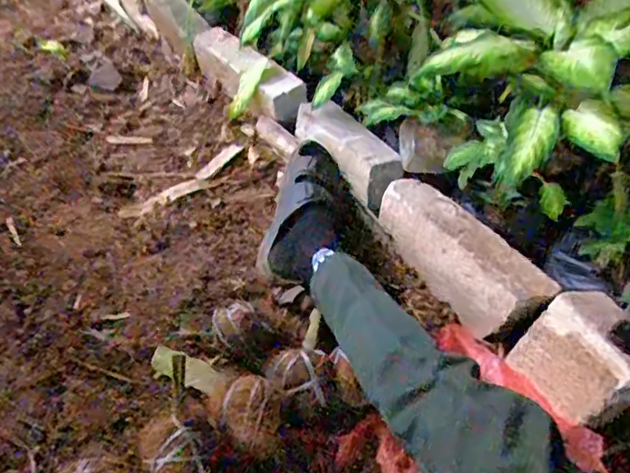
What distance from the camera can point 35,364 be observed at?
778mm

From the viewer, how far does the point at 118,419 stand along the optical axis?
718mm

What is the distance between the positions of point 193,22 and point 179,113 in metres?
0.220

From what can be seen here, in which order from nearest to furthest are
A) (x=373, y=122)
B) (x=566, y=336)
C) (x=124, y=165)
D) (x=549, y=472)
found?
(x=549, y=472), (x=566, y=336), (x=373, y=122), (x=124, y=165)

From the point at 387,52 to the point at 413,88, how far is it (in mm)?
77

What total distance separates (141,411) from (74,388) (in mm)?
102

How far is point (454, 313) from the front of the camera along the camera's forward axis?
0.890 meters

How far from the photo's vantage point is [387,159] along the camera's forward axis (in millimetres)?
1025

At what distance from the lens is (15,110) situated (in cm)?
124.8

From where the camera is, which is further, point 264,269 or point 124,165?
point 124,165

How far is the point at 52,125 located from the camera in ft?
4.098

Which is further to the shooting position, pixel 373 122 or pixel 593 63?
pixel 373 122

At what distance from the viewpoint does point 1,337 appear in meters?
0.806

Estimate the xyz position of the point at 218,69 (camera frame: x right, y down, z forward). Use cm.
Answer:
(-21.2, -36.8, 125.5)

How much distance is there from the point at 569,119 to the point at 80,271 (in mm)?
764

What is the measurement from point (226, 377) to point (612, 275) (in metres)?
0.570

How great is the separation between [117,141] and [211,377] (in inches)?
27.84

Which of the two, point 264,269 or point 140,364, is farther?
point 264,269

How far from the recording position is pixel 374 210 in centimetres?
100.9

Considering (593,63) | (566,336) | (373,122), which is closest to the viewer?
(593,63)

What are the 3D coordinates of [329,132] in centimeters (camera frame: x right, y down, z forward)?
(2.7, -18.9, 103.7)

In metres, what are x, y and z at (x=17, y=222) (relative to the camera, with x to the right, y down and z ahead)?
(-0.518, -0.024, 0.992)

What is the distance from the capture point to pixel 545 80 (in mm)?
753
